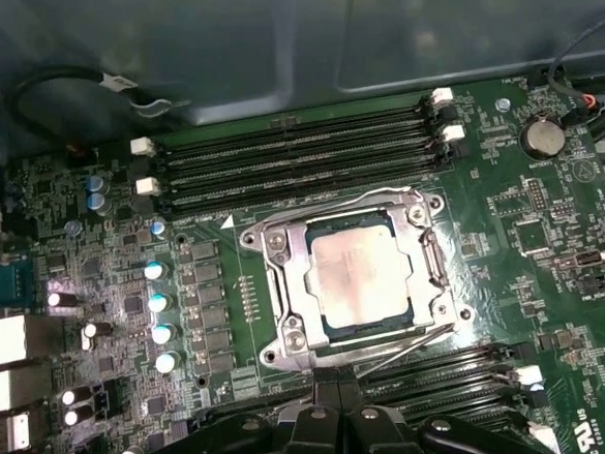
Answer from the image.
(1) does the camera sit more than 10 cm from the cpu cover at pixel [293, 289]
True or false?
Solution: True
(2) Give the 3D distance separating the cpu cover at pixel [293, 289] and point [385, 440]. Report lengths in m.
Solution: 0.099 m
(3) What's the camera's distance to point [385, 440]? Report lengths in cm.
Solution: 9.6 cm
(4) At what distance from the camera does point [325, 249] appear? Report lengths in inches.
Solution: 7.5 in
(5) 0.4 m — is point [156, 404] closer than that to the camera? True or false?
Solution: True
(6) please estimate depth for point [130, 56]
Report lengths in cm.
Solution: 15.9 cm
